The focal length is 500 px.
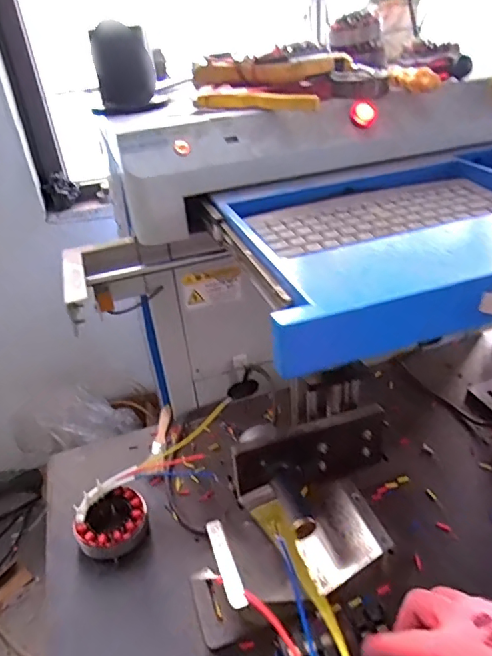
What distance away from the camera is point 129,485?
674 millimetres

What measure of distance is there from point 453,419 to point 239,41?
100.7 cm

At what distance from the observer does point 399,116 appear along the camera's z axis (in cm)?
64.3

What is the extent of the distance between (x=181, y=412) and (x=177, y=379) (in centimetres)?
5.8

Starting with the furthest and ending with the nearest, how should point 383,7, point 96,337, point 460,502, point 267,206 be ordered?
1. point 96,337
2. point 383,7
3. point 460,502
4. point 267,206

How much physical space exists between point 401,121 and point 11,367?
1.290 metres

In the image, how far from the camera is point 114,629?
521 mm

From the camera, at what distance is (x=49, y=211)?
130.0 centimetres

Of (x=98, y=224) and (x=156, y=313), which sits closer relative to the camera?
(x=156, y=313)

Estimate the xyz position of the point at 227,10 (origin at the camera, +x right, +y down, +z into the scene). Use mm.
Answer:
(-42, -729, 1151)

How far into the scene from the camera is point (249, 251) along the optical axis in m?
0.475

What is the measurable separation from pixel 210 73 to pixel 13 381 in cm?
117.6

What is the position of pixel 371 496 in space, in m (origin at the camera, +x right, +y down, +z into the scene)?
(0.165, 0.221, 0.658)

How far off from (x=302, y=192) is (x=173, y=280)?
0.215 m

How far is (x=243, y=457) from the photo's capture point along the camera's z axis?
57.6cm

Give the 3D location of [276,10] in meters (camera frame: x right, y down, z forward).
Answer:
(0.067, -0.702, 1.108)

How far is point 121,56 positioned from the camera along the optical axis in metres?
0.668

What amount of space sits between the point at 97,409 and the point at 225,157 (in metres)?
1.017

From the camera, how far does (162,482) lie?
69.4cm

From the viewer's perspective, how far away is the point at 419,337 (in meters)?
0.409

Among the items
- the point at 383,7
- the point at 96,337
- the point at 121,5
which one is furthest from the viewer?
the point at 96,337

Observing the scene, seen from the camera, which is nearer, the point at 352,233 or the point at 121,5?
the point at 352,233

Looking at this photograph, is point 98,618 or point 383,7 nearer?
point 98,618
